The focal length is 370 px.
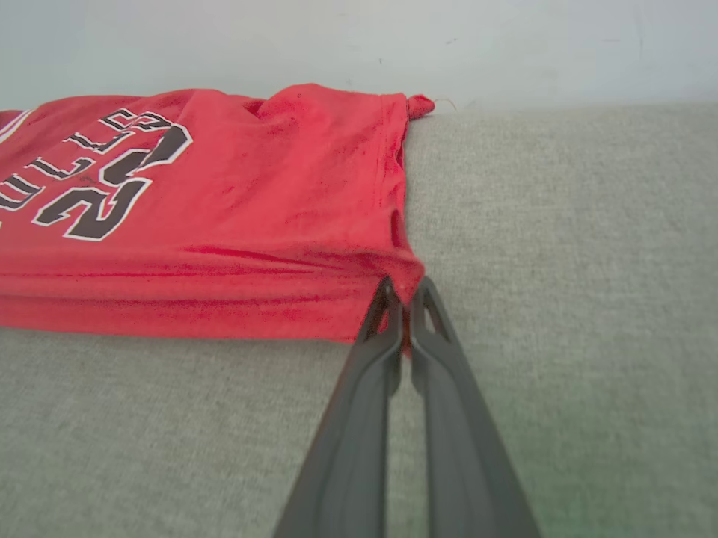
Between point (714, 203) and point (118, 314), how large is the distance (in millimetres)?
272

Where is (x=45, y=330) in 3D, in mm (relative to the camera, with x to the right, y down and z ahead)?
(-144, 29, 181)

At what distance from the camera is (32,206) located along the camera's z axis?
230 millimetres

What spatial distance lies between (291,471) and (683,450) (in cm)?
12.0

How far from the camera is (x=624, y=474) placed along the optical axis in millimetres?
96

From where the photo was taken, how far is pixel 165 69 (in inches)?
16.15

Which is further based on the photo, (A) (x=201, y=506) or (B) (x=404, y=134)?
(B) (x=404, y=134)

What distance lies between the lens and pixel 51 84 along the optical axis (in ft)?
1.496

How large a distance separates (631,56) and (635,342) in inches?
12.47

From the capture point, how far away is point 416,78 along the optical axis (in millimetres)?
356

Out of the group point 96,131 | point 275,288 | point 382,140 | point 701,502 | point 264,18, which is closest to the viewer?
point 701,502

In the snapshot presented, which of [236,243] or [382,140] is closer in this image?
[236,243]

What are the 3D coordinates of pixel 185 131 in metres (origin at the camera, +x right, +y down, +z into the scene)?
(-0.111, -0.089, 0.245)

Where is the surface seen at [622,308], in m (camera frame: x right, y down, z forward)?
(0.098, 0.015, 0.124)

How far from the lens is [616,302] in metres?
0.126

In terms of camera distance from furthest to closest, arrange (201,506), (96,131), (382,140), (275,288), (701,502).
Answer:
(96,131), (382,140), (275,288), (201,506), (701,502)

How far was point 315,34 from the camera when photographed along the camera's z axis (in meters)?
0.346

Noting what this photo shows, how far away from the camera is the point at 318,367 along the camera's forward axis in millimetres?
137

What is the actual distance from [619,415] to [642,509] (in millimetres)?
26

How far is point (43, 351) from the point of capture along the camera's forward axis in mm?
174

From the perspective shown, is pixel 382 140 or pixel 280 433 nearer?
pixel 280 433

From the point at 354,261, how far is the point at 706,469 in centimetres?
12.9

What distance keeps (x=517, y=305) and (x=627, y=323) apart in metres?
0.039
